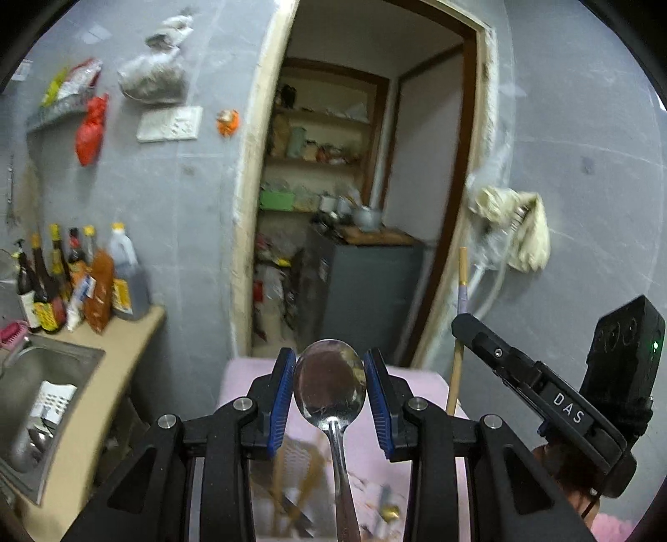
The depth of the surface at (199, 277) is 63.6 centimeters.
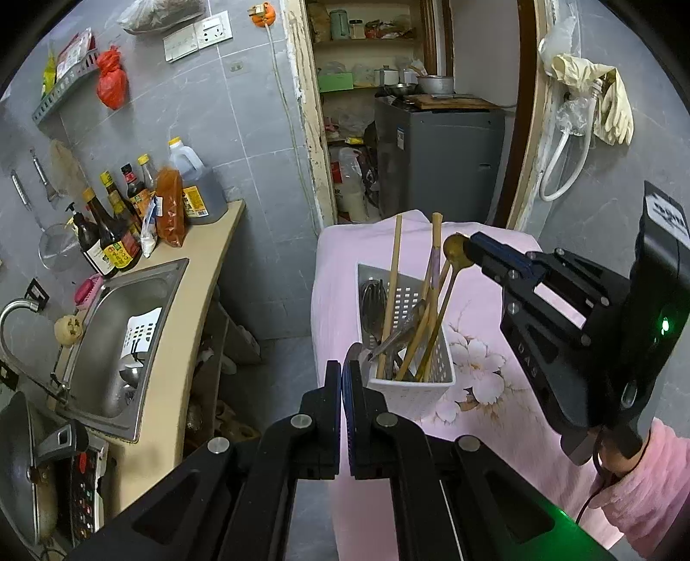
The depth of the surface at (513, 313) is 12.1 centimeters.
